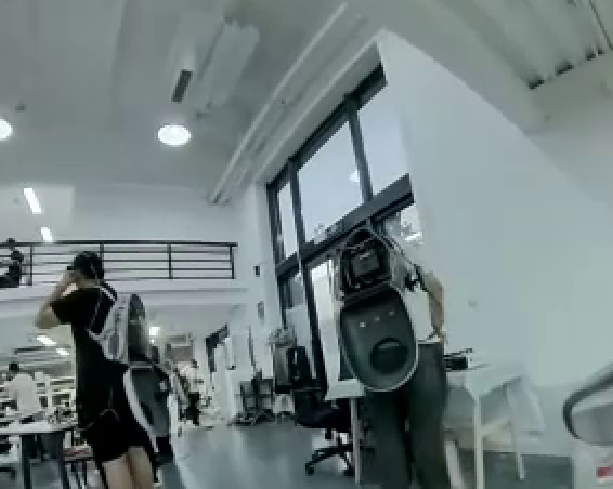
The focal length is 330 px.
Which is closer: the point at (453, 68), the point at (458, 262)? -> The point at (453, 68)
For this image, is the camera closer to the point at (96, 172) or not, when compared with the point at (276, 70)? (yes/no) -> No
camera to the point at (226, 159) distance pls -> 7.24 m
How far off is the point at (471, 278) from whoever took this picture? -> 2.61 m
